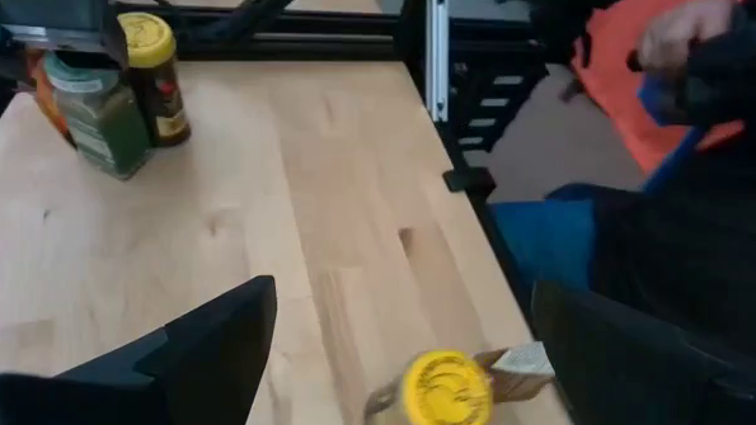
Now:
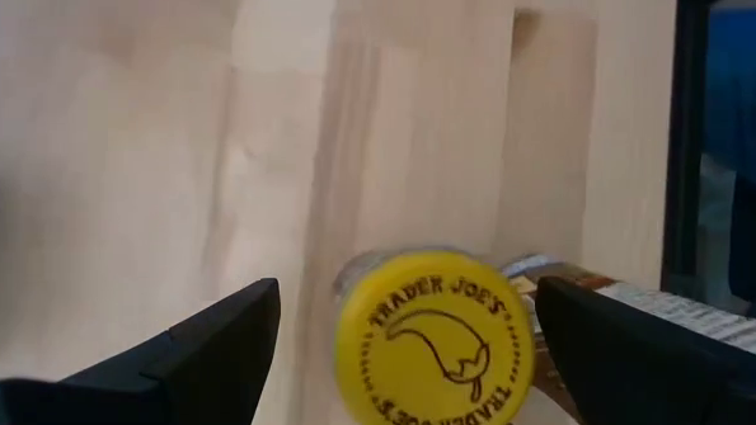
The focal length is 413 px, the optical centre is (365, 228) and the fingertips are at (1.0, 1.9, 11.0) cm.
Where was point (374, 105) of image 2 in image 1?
[346, 302]
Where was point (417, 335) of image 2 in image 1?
[439, 386]
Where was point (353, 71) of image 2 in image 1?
[328, 288]
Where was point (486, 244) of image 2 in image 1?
[435, 346]
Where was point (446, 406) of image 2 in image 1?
[462, 413]
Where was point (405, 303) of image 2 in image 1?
[428, 375]
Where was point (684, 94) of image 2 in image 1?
[497, 246]
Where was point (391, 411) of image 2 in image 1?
[446, 423]
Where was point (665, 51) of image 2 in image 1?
[478, 229]
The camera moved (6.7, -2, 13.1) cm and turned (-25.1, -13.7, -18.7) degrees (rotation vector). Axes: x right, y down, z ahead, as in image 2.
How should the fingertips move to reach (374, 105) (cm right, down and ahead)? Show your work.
In image 1: (346, 302)
Lens distortion: small
Corrected for the turn = (346, 302) rotated by (25.1, 13.7, 18.7) degrees = (453, 126)
Shift in x = 453 - 374 = 79 px
Pixels from centre = 453 - 365 = 88 px
Depth = (focal length * move right - pixels from centre * move ahead) / shift = (413 * 6.7 - 88 * 13.1) / 79 = (2767.1 - 1152.8) / 79 = 1614.3 / 79 = 20.4 cm
Right of the camera = (x - centre x) * depth / focal length = (374 - 365) * 20.4 / 413 = 0.4 cm
Down from the camera = (y - centre y) * depth / focal length = (105 - 228) * 20.4 / 413 = -6.1 cm
From the fingertips = (right, down, depth) - fingertips = (0.4, -6.1, 20.4) - (1.0, 1.9, 11.0) = (-0.6, -8.0, 9.4) cm
Between the fingers? no
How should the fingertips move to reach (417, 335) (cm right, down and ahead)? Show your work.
In image 1: (439, 386)
Lens distortion: small
Corrected for the turn = (439, 386) rotated by (25.1, 13.7, 18.7) degrees = (511, 235)
Shift in y = 235 - 335 = -100 px
Pixels from centre = 235 - 228 = 7 px
Depth = (focal length * move down - pixels from centre * move ahead) / shift = (413 * (-2) - 7 * 13.1) / (-100) = (-826 - 91.7) / (-100) = -917.7 / (-100) = 9.2 cm
Right of the camera = (x - centre x) * depth / focal length = (417 - 365) * 9.2 / 413 = 1.2 cm
Down from the camera = (y - centre y) * depth / focal length = (335 - 228) * 9.2 / 413 = 2.4 cm
From the fingertips = (right, down, depth) - fingertips = (1.2, 2.4, 9.2) - (1.0, 1.9, 11.0) = (0.2, 0.5, -1.8) cm
Between the fingers? yes
